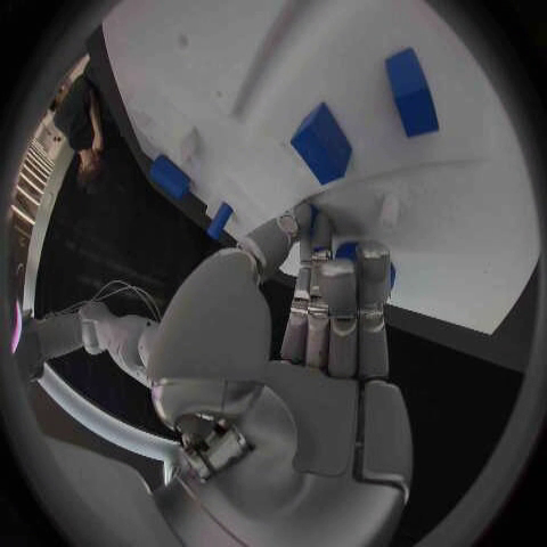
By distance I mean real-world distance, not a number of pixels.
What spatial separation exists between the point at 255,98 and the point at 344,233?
0.099 m

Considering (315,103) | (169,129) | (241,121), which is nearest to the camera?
(315,103)

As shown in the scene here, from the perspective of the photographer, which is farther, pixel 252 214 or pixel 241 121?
pixel 252 214

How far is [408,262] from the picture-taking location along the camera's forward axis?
0.092 metres

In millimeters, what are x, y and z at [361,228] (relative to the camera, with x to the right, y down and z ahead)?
(61, -26, 100)

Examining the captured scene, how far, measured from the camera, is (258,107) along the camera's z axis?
0.065 m

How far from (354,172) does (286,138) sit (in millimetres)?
38

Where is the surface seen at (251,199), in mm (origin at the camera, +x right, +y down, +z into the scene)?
(-26, -60, 153)

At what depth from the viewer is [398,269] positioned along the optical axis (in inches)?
4.23

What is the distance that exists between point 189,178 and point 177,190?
2.5 cm

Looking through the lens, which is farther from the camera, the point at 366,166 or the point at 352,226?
the point at 352,226

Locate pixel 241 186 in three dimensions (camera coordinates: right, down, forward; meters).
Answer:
(-0.035, -0.069, 0.144)

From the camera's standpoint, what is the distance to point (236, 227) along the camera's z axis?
0.228 meters

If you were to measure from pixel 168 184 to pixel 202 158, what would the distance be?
9.0cm

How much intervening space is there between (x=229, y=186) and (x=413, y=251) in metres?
0.169

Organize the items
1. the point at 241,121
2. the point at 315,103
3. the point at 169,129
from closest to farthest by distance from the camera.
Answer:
the point at 315,103 < the point at 241,121 < the point at 169,129

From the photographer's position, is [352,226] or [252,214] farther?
[252,214]

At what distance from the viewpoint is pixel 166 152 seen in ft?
0.522

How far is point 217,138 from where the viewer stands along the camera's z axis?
0.336 feet

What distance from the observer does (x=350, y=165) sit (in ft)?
0.199

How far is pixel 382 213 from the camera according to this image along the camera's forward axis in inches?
2.58

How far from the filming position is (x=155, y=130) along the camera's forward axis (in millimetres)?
117

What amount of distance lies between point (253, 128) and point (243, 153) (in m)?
0.027
